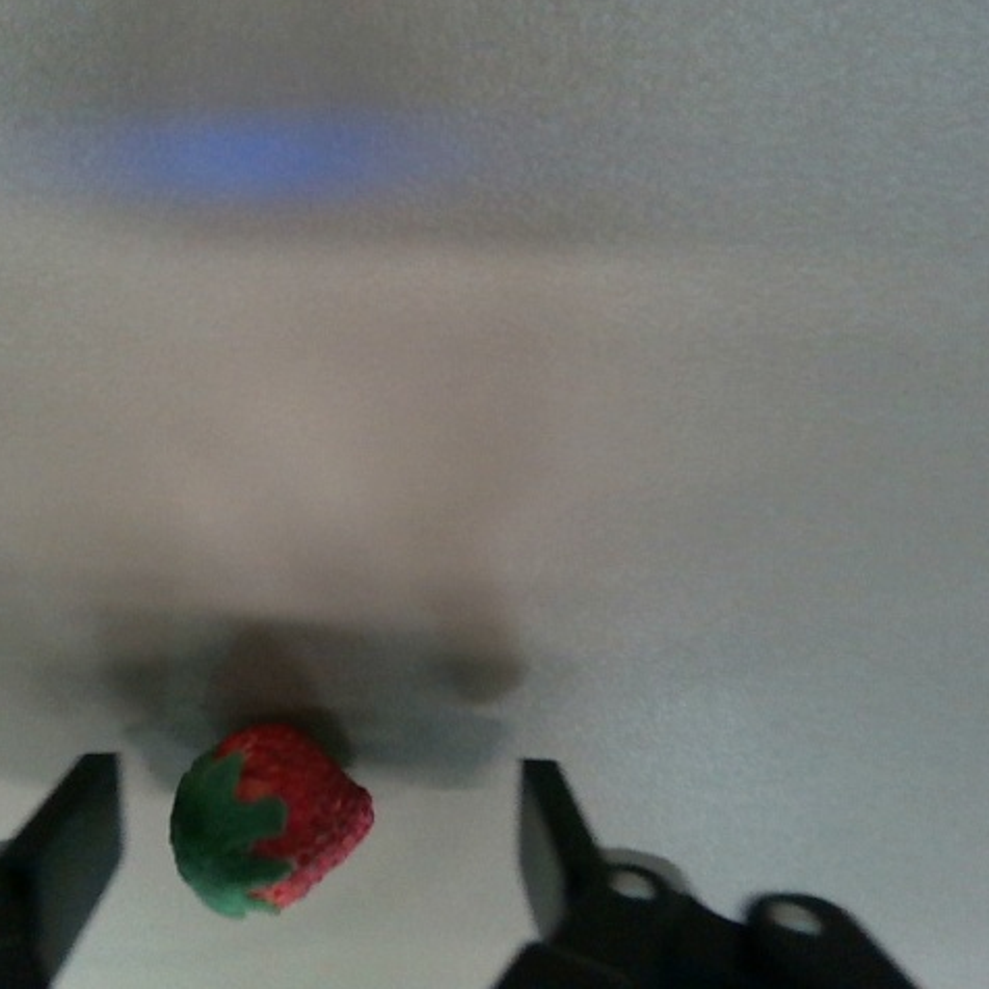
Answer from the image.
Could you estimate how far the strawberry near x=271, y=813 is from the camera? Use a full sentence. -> The estimated depth of the strawberry near x=271, y=813 from the camera is 13.3cm.
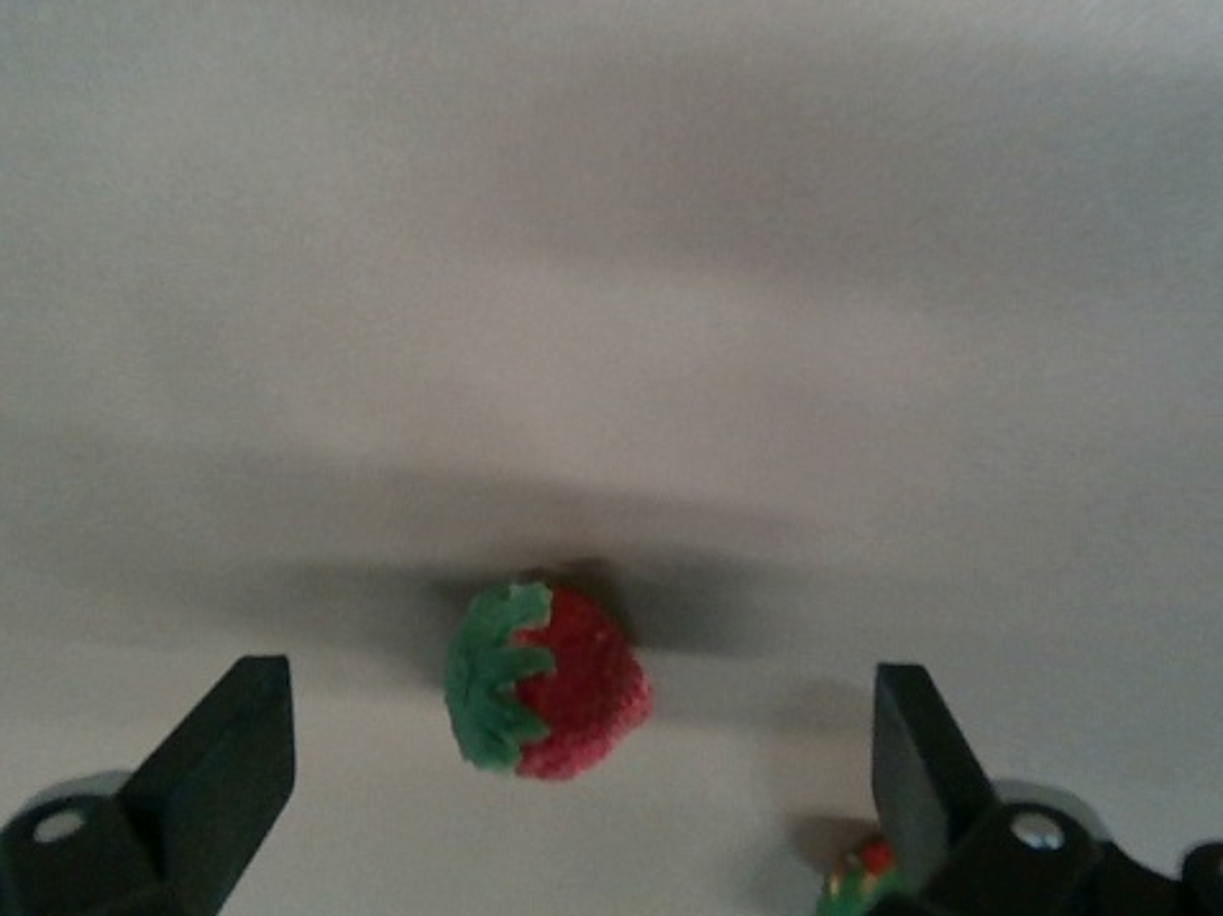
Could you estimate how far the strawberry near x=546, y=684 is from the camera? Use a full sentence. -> The estimated depth of the strawberry near x=546, y=684 from the camera is 15.4cm.
